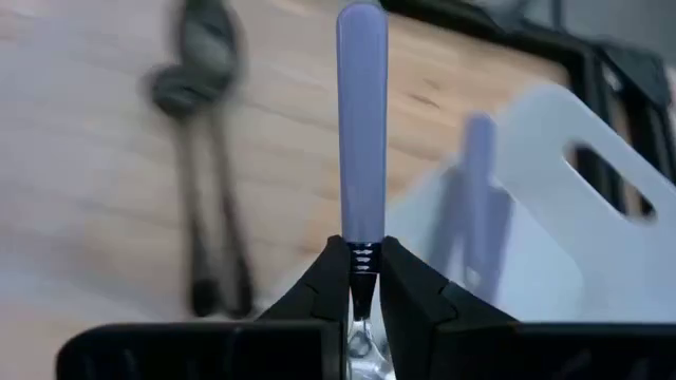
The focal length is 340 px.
**At what distance from the camera does point (x=513, y=157) appear? No need to be exact.**
8 inches

**Give the depth of point (x=256, y=111) relative to the camera. No need to be exact.**
10 inches

**Taking 2.6 inches as the threshold, is the light-blue-handled spoon located at (x=360, y=137) beyond it from the camera? Yes or no?**
yes

